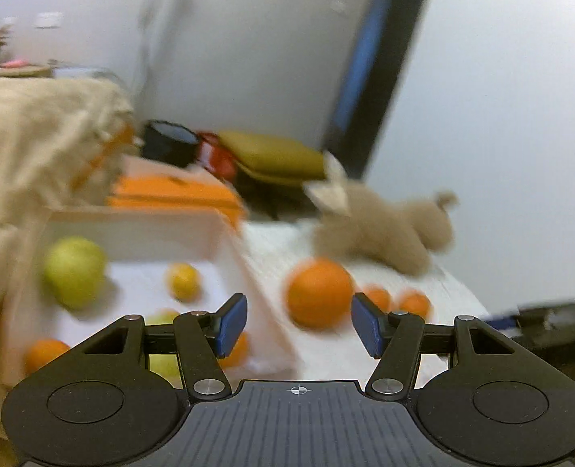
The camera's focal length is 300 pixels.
[request] If I drew a straight line from the box at (x=232, y=258) to the green fruit at (x=74, y=270), how long would it be? [mm] Digits only.
[reply] 148
[request] Which is farther out, the spot at (x=386, y=15) or the box at (x=232, y=258)?
[reply] spot at (x=386, y=15)
[request] what is distance between the large orange at (x=320, y=292) and the spot at (x=386, y=15)
[mm] Digits only.
[reply] 3249
[request] How much distance separates the camera from the spot at (x=553, y=252)? [mm] Digits only.
[reply] 456
[request] Any idea how far the spot at (x=215, y=238) is from the spot at (x=268, y=179)? [mm] Digits only.
[reply] 1156
